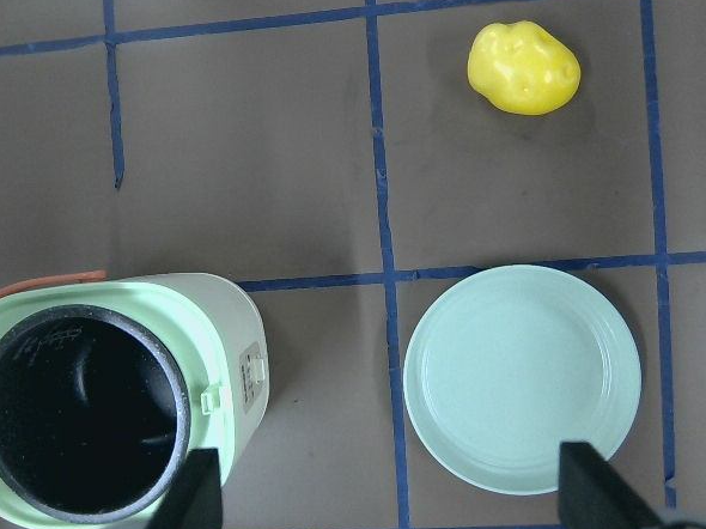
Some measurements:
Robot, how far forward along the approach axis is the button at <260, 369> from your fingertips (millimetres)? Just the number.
276
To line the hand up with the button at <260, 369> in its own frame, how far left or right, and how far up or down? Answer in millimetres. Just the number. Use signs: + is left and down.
(80, 58)
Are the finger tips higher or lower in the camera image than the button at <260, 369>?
lower
